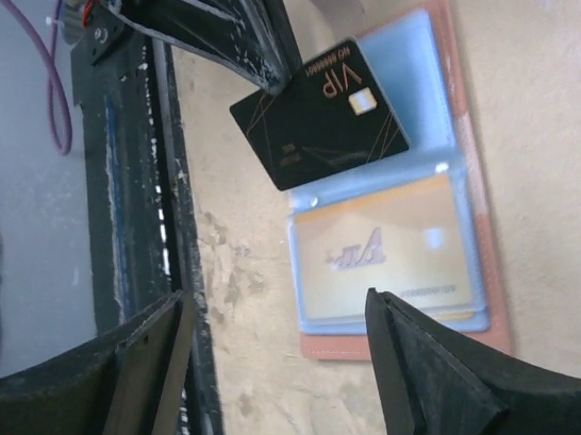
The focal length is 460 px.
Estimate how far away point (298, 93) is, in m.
0.212
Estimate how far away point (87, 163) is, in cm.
43.3
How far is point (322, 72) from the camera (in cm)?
20.1
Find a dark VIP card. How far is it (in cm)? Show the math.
Pixel: (319, 129)
Edges: (294, 76), (342, 170)
Apparent size = sqrt((342 - 294)^2 + (170 - 76)^2) = 106 px
Actual size: about 4.9 cm
Distance = focal length * actual size / apparent size = 460 * 4.9 / 106 = 21.3 cm
